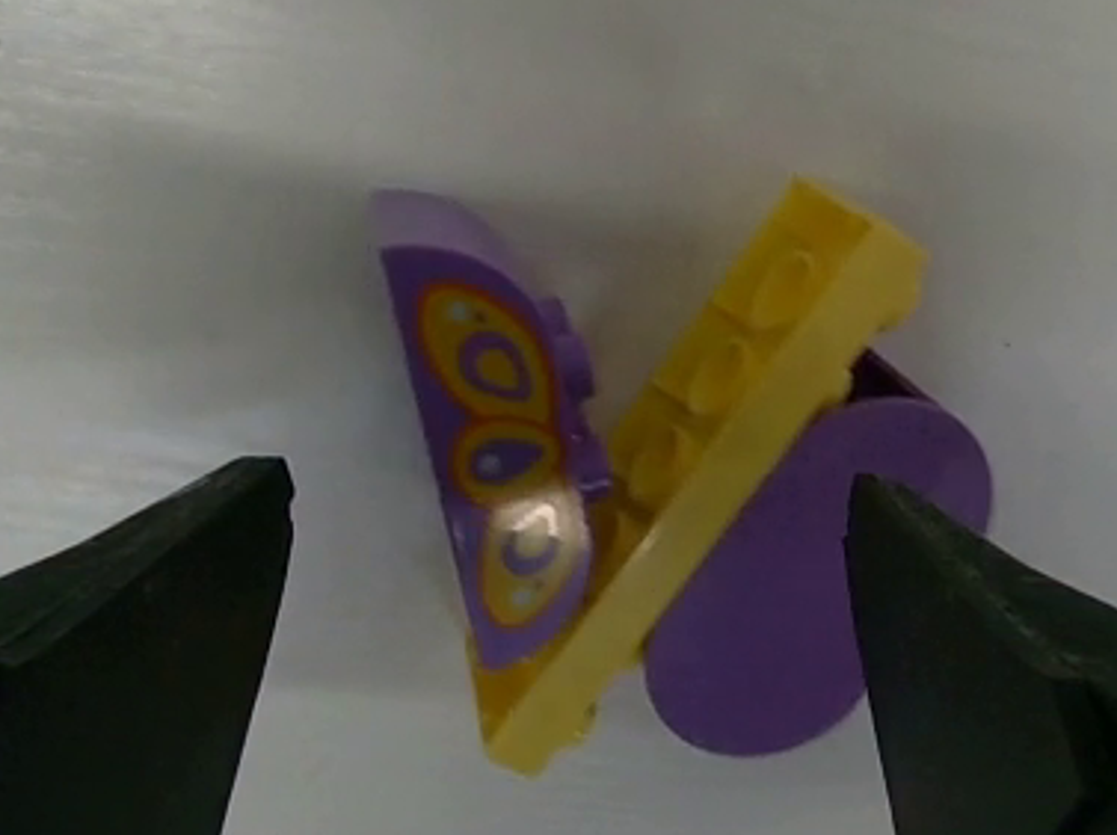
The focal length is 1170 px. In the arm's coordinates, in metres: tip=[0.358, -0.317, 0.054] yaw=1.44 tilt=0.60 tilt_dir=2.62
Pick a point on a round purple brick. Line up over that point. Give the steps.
Round purple brick: at (801, 593)
Going straight down, the gripper lands at: (551, 479)
Offset right in the image ~ 0.036 m
Offset up in the image ~ -0.021 m
Image right, in the arm's axes = (cos(yaw), sin(yaw)) = (cos(1.44), sin(1.44)) = (0.130, 0.991)
Image up, in the arm's axes = (-sin(yaw), cos(yaw)) = (-0.991, 0.130)
Move = offset right * image right + offset up * image up = 0.036 * (0.130, 0.991) + (-0.021) * (-0.991, 0.130) = (0.025, 0.033) m
Target = tip + move = (0.358, -0.317) + (0.025, 0.033) = (0.383, -0.284) m
Distance to move = sqrt(0.025**2 + 0.033**2) = 0.041 m
Lined up to begin with (within 0.02 m)? 0.041 >= 0.02, so no
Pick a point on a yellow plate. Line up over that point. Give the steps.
Yellow plate: at (739, 401)
Going straight down, the gripper lands at: (551, 479)
Offset right in the image ~ 0.026 m
Offset up in the image ~ 0.008 m
Image right, in the arm's axes = (cos(yaw), sin(yaw)) = (cos(1.44), sin(1.44)) = (0.130, 0.991)
Image up, in the arm's axes = (-sin(yaw), cos(yaw)) = (-0.991, 0.130)
Move = offset right * image right + offset up * image up = 0.026 * (0.130, 0.991) + 0.008 * (-0.991, 0.130) = (-0.005, 0.027) m
Target = tip + move = (0.358, -0.317) + (-0.005, 0.027) = (0.353, -0.290) m
Distance to move = sqrt((-0.005)**2 + 0.027**2) = 0.027 m
Lined up to begin with (within 0.02 m)? 0.027 >= 0.02, so no
